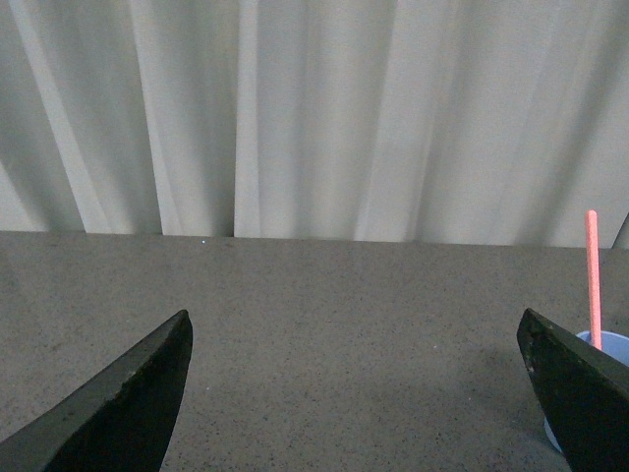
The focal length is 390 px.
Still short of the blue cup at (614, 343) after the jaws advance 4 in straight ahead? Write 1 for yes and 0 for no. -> 1
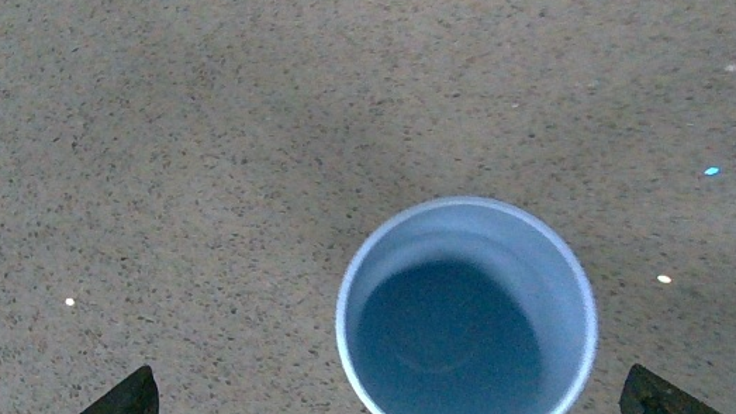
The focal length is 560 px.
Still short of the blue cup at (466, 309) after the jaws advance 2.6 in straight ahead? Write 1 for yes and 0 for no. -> 1
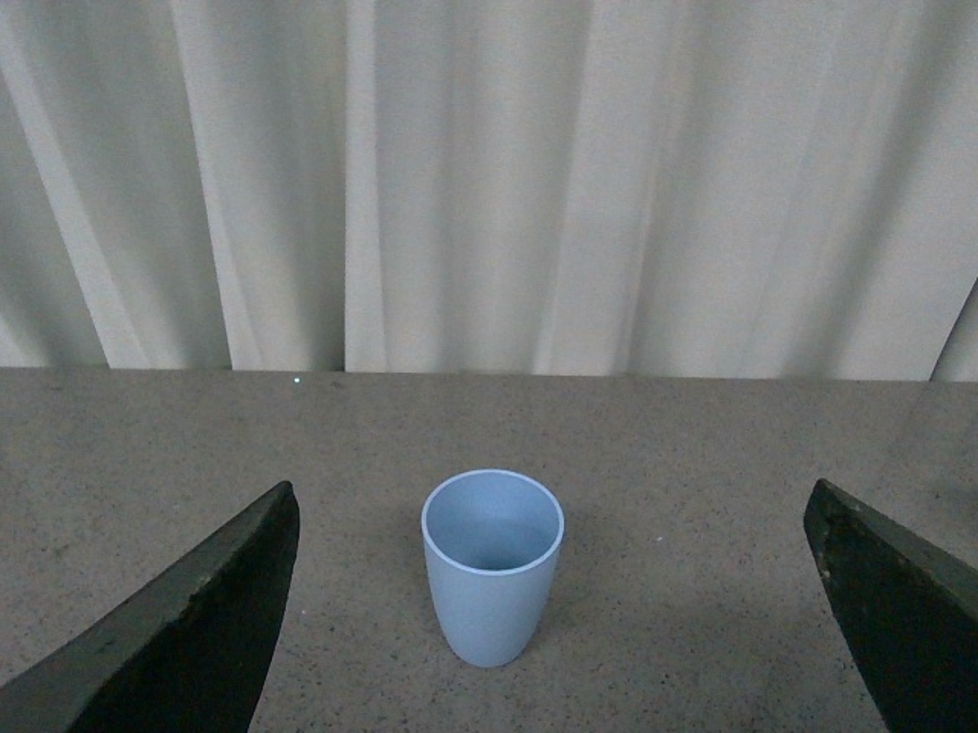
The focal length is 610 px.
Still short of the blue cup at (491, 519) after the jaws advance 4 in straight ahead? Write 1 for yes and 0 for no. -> 1
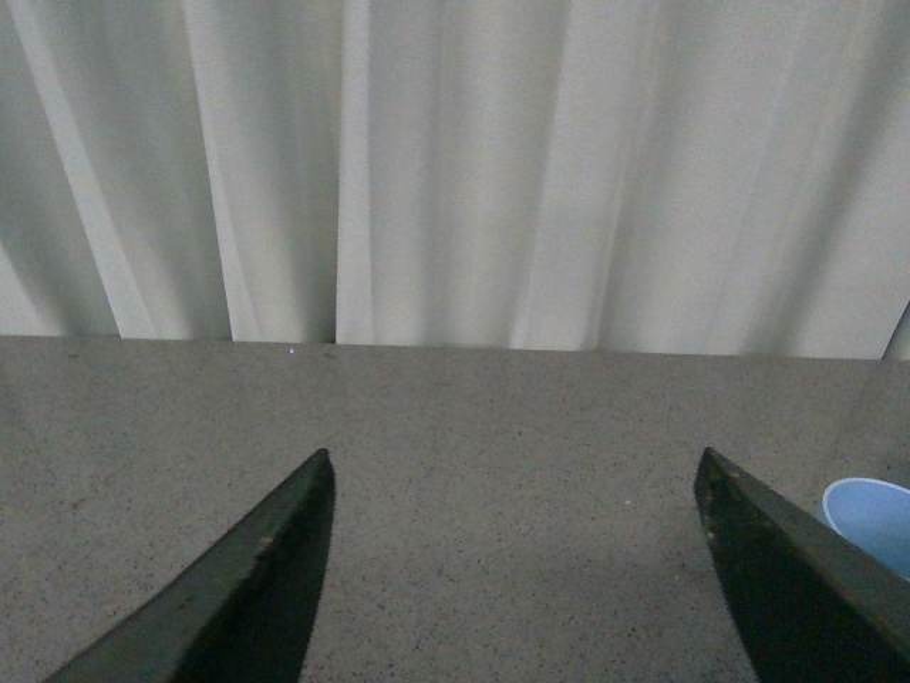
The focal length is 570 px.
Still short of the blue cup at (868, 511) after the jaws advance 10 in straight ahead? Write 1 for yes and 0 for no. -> 0
